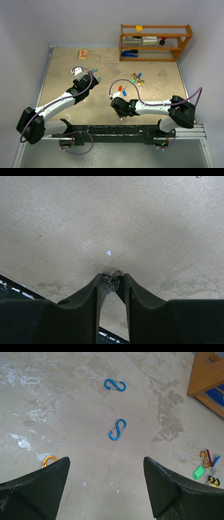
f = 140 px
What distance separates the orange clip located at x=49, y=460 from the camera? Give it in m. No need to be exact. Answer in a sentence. The estimated depth of the orange clip located at x=49, y=460 from the camera is 0.23 m.
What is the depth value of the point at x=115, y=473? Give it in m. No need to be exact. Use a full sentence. The distance from the camera to the point at x=115, y=473 comes out to 0.28 m.
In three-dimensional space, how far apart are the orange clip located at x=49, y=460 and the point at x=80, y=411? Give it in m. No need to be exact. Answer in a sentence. The actual distance between the orange clip located at x=49, y=460 and the point at x=80, y=411 is close to 0.11 m.
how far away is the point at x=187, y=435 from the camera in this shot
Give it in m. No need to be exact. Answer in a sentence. The picture puts the point at x=187, y=435 at a depth of 0.38 m.
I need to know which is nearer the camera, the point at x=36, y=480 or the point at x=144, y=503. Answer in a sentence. Of the point at x=144, y=503 and the point at x=36, y=480, the one nearer the lens is the point at x=36, y=480.
